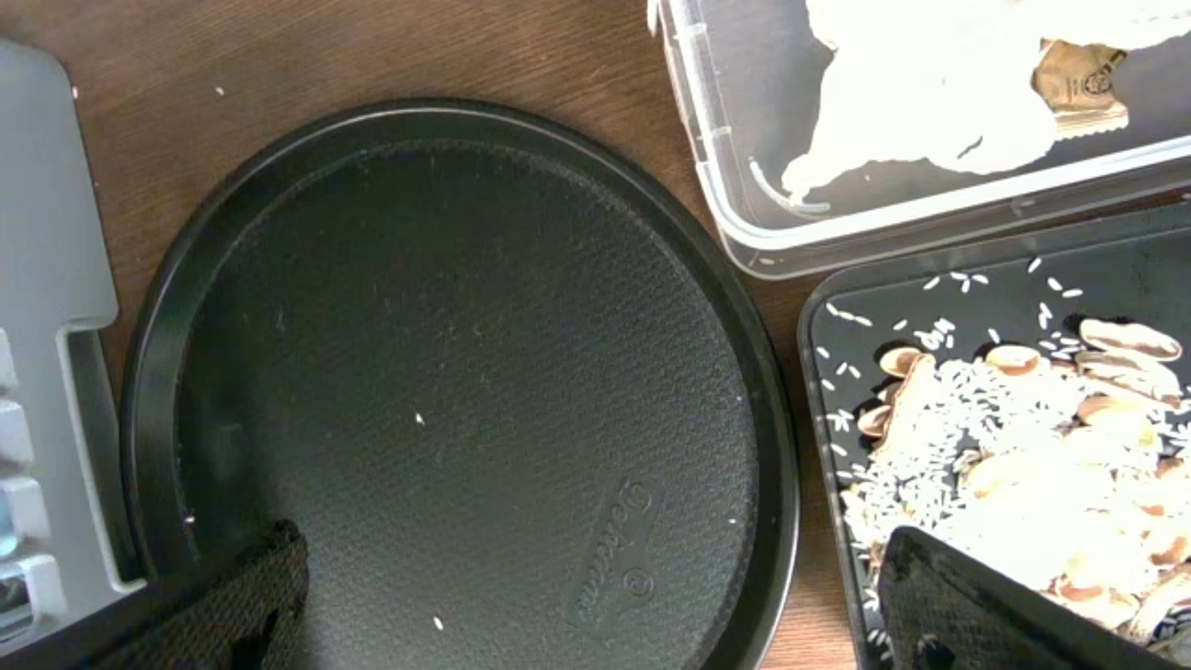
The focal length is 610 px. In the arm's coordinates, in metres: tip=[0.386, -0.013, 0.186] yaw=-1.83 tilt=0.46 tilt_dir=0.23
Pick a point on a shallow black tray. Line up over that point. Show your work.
Shallow black tray: pixel (1119, 257)
Where the gripper would land: (685, 401)
Error right in the image: about 0.168 m
Error up in the image: about 0.063 m
Image right, in the arm's axes = (cos(yaw), sin(yaw)) = (cos(-1.83), sin(-1.83)) = (-0.256, -0.967)
Image up, in the arm's axes = (-sin(yaw), cos(yaw)) = (0.967, -0.256)
Move = error right * image right + error up * image up = 0.168 * (-0.256, -0.967) + 0.063 * (0.967, -0.256) = (0.018, -0.179) m
New position = tip + move = (0.386, -0.013) + (0.018, -0.179) = (0.404, -0.192) m
Length of the move = sqrt(0.018^2 + (-0.179)^2) = 0.180 m
Lined up before moving (within 0.02 m)? 0.180 >= 0.02, so no
